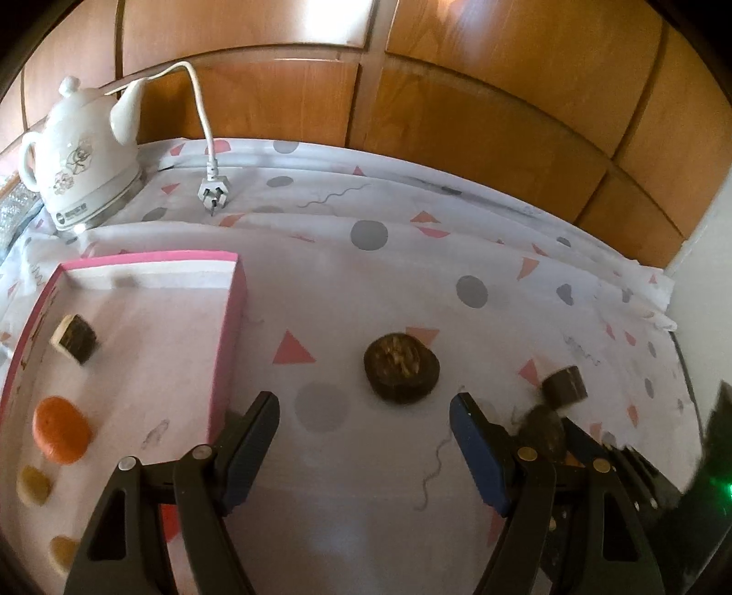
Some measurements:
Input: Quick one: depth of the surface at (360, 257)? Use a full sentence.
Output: Relative to the camera, the surface at (360, 257) sits at a depth of 22.0 centimetres.
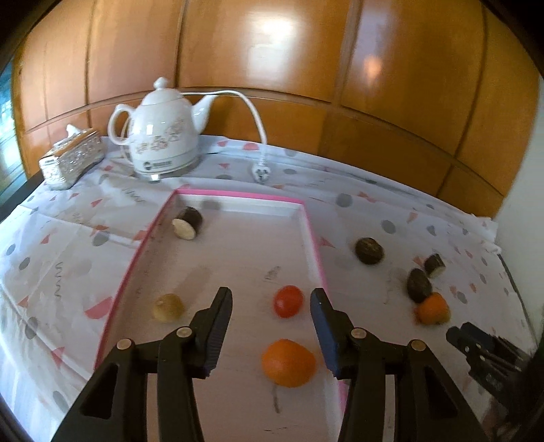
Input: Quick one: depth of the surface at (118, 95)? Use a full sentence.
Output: Relative to the camera, the surface at (118, 95) sits at a depth of 37.6 centimetres.
